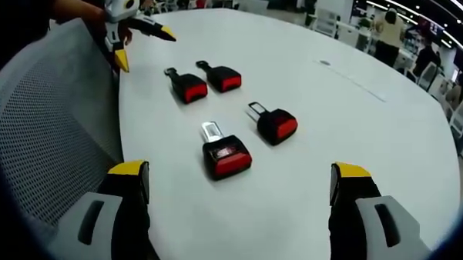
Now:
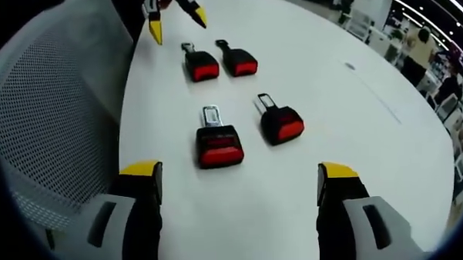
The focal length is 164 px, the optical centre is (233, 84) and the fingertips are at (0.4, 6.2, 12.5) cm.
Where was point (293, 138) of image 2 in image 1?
[290, 135]
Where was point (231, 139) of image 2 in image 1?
[237, 147]
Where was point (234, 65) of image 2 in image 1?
[220, 82]
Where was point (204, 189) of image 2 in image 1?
[221, 197]
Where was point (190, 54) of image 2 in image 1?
[175, 78]
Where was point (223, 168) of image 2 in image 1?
[235, 175]
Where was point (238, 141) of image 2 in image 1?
[244, 147]
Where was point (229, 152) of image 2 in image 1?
[238, 159]
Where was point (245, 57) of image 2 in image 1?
[228, 72]
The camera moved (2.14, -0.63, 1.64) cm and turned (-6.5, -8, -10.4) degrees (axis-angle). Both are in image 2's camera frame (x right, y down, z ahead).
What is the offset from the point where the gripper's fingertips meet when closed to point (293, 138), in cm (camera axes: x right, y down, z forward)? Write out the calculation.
Same point in image 1: (290, 135)
Lens distortion: too large to triangulate
Depth ≈ 21.3 cm
Right of the camera ≈ 8.5 cm
Down from the camera ≈ 7.6 cm
From the fingertips = (right, down, depth) - fingertips = (8.5, 7.6, 21.3) - (0.4, 6.2, 12.5) = (8.1, 1.4, 8.8) cm
Between the fingers? no
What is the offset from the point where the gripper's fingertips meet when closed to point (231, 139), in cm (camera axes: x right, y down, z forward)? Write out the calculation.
Same point in image 1: (237, 147)
Lens distortion: small
Without the rotation = (237, 147) rotated by (6.5, 8, 10.4) degrees = (250, 129)
Shift in x = 250 - 231 = 19 px
Pixels from centre = 250 - 233 = 17 px
Depth = (focal length × move right - pixels from centre × move ahead) / shift = (164 × 2.14 - 17 × 1.64) / 19 = (350.96 - 27.88) / 19 = 323.08 / 19 = 17.0 cm
Right of the camera ≈ -0.2 cm
Down from the camera ≈ 5.9 cm
From the fingertips = (right, down, depth) - fingertips = (-0.2, 5.9, 17.0) - (0.4, 6.2, 12.5) = (-0.6, -0.3, 4.5) cm
Between the fingers? no
